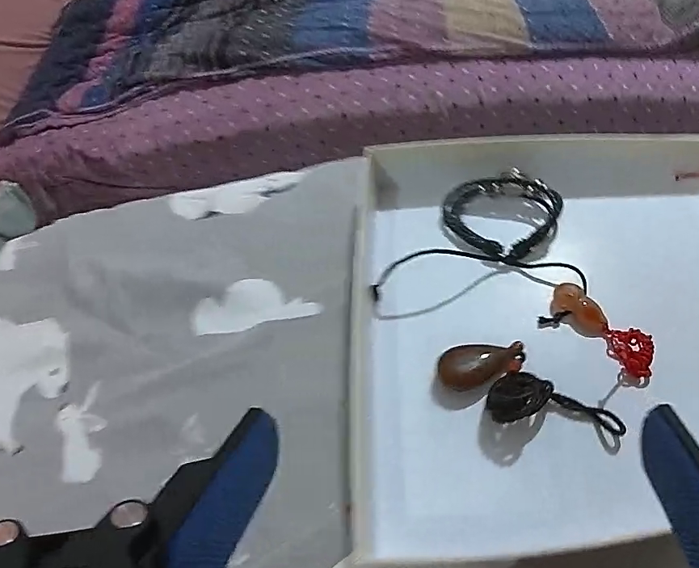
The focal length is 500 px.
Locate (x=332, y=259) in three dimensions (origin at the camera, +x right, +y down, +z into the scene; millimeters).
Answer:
(-10, -14, 300)

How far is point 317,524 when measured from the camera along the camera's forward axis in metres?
0.214

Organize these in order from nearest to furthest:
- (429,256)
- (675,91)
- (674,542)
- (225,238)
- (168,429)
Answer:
(674,542), (168,429), (429,256), (225,238), (675,91)

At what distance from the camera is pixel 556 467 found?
20.5 cm

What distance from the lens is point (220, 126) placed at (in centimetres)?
95.3

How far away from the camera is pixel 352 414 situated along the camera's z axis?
0.683 feet

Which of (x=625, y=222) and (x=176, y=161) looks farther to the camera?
(x=176, y=161)

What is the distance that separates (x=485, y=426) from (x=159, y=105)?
1036 millimetres

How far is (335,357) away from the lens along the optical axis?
0.860ft

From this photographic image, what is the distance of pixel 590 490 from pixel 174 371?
0.230 meters

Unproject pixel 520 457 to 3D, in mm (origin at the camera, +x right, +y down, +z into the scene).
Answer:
(77, 82, 212)

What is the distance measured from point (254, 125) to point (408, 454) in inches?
33.07

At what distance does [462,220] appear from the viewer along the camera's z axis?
0.985ft

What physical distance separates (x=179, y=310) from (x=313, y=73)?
0.775m

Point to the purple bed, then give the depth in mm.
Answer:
(376, 121), 902 mm

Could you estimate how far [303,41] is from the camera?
95.5 cm

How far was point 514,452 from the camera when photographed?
21.5 centimetres

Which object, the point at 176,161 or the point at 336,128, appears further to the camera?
the point at 176,161
